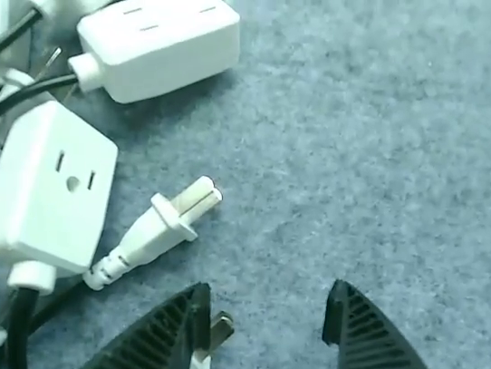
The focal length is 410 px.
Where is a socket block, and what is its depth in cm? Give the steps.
Pixel: (45, 189)
Edges: (31, 259), (70, 111)
Apparent span = √((70 − 31)² + (259 − 111)²) = 153 px
Actual span ≈ 4.6 cm
Depth = focal length × actual span ÷ apparent span = 410 × 4.6 ÷ 153 = 12.3 cm
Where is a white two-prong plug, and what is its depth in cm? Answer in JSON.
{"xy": [168, 220], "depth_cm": 12.7}
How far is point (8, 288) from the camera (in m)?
0.138
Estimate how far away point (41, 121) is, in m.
0.120
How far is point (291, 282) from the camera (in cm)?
14.8
